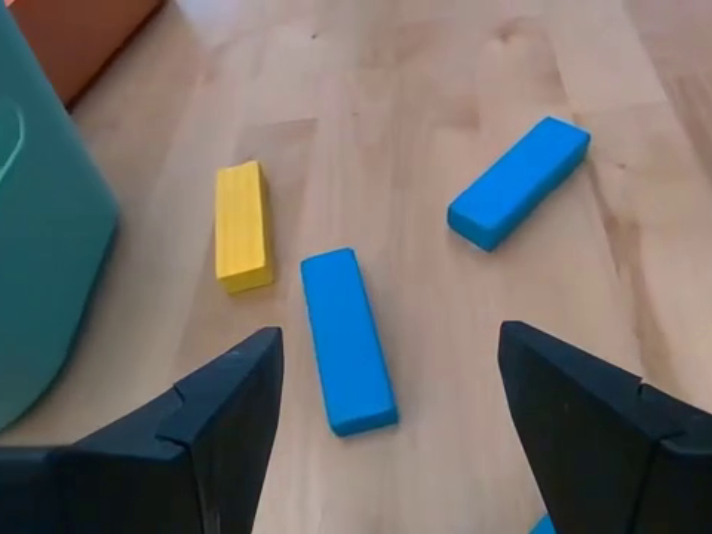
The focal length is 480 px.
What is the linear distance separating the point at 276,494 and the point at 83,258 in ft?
0.472

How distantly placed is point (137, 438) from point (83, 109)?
355 mm

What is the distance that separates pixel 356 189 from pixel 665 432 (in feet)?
0.660

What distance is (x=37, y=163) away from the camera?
19.3cm

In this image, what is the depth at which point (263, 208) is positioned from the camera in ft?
0.772

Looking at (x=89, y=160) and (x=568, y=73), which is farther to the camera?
(x=568, y=73)

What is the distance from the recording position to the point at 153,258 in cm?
24.5

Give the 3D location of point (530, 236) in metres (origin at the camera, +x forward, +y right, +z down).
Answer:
(0.215, 0.077, -0.013)

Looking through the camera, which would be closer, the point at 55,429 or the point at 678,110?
the point at 55,429

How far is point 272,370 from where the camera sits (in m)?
0.093

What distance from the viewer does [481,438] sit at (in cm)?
16.9

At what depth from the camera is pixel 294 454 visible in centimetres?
17.6

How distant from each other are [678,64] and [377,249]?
0.195m

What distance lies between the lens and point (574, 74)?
271mm

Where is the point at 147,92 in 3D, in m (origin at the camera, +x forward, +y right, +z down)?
(0.337, -0.149, -0.124)

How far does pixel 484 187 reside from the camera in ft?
0.708

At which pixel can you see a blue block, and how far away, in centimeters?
(346, 358), 18.1 centimeters

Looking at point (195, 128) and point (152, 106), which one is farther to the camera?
point (152, 106)
